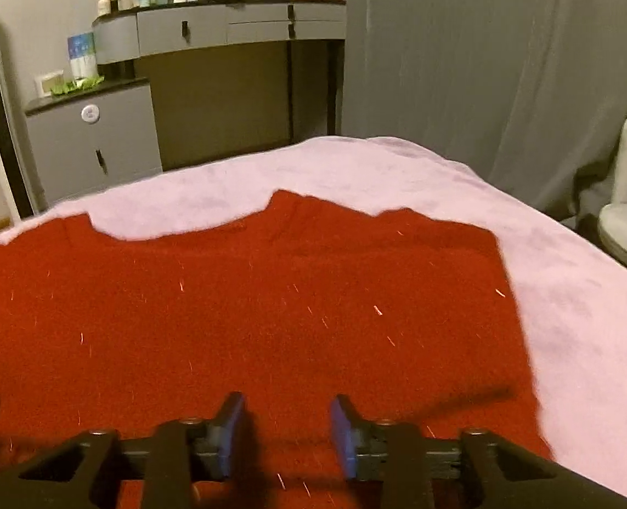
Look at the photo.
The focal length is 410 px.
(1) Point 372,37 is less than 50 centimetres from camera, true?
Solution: no
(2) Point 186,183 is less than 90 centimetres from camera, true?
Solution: yes
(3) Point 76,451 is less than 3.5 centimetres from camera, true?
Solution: no
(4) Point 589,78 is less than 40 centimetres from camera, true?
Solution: no
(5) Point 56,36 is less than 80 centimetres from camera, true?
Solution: no
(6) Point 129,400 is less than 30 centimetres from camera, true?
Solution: yes
